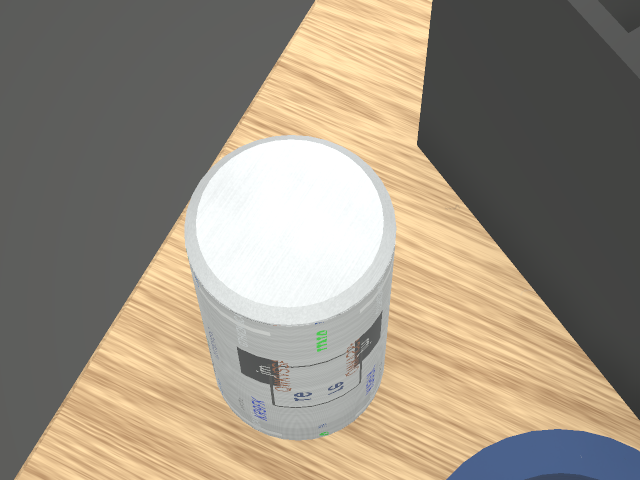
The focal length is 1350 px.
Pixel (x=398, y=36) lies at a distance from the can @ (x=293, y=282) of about 216mm.
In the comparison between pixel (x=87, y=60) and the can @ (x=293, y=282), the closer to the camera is the can @ (x=293, y=282).
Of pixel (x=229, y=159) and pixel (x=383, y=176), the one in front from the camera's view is pixel (x=229, y=159).
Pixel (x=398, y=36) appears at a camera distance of 593mm.
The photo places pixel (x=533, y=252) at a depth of 519mm.
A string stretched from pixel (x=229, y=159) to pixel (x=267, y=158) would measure 12mm.
